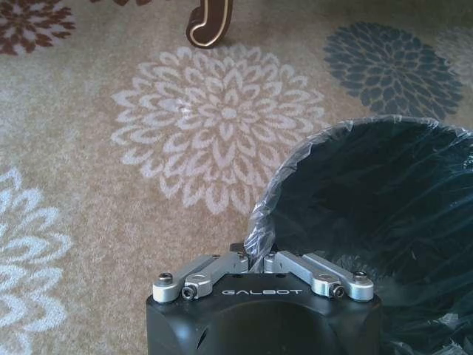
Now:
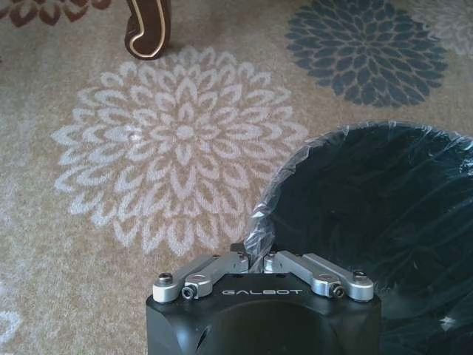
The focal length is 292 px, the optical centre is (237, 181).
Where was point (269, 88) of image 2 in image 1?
[305, 90]
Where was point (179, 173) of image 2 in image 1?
[220, 146]
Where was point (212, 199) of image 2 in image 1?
[247, 172]
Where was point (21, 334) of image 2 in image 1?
[71, 254]
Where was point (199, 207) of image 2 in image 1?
[235, 177]
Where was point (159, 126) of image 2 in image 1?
[206, 104]
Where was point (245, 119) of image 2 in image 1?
[282, 111]
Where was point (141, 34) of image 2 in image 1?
[202, 24]
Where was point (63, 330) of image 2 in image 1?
[106, 258]
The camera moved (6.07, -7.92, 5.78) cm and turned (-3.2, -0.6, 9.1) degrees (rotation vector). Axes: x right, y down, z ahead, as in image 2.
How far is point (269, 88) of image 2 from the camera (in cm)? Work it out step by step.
In image 1: (305, 90)
Lens distortion: small
Without the rotation = (305, 90) rotated by (3.2, 0.6, -9.1) degrees = (293, 61)
Disparity in y = 61 - 88 = -27 px
Pixels from centre = 61 - 181 = -120 px
Depth = (focal length * move down - pixels from centre * move ahead) / disparity = (292 * (-7.92) - (-120) * 5.78) / (-27) = (-2312.64 - (-693.6)) / (-27) = -1619.04 / (-27) = 60.0 cm
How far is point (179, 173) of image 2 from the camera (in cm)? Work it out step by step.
In image 1: (220, 146)
Lens distortion: small
Without the rotation = (220, 146) rotated by (3.2, 0.6, -9.1) degrees = (216, 132)
Disparity in y = 132 - 173 = -41 px
Pixels from centre = 132 - 181 = -49 px
Depth = (focal length * move down - pixels from centre * move ahead) / disparity = (292 * (-7.92) - (-49) * 5.78) / (-41) = (-2312.64 - (-283.22)) / (-41) = -2029.42 / (-41) = 49.5 cm
